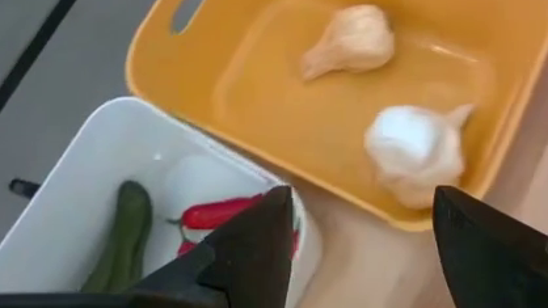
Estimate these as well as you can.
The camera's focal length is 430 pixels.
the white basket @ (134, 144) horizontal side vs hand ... Left.
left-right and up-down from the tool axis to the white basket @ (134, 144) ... Left by 12.7 centimetres, down by 3.9 centimetres.
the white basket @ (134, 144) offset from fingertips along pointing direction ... 14.5 centimetres.
